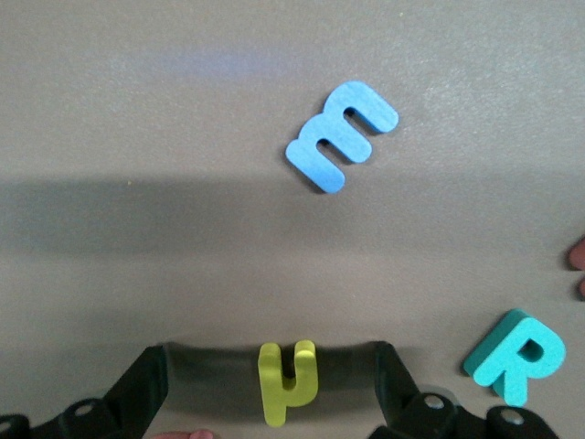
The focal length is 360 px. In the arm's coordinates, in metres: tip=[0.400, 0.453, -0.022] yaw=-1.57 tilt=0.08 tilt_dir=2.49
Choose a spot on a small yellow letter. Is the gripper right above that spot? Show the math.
Small yellow letter: pixel (272, 388)
Going straight down, the gripper lands at: (271, 349)
Error right in the picture ~ 0.003 m
Error up in the picture ~ -0.003 m
Picture right, in the arm's axes = (cos(yaw), sin(yaw)) = (cos(-1.57), sin(-1.57)) = (0.001, -1.000)
Picture up, in the arm's axes = (-sin(yaw), cos(yaw)) = (1.000, 0.001)
Move = error right * picture right + error up * picture up = 0.003 * (0.001, -1.000) + (-0.003) * (1.000, 0.001) = (-0.003, -0.003) m
New position = tip + move = (0.400, 0.453) + (-0.003, -0.003) = (0.397, 0.450) m
Distance to move = sqrt((-0.003)**2 + (-0.003)**2) = 0.004 m
Lined up (within 0.02 m)? 0.004 < 0.02, so yes
